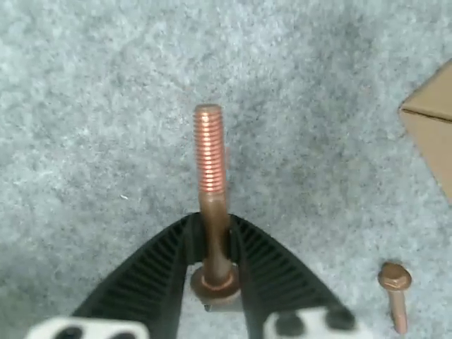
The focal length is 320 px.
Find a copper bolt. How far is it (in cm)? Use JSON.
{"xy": [215, 280], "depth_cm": 12.1}
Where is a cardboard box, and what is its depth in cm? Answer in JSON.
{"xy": [426, 112], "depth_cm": 16.2}
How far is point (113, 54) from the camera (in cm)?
13.5
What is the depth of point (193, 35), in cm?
14.0
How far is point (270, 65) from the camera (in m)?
0.15
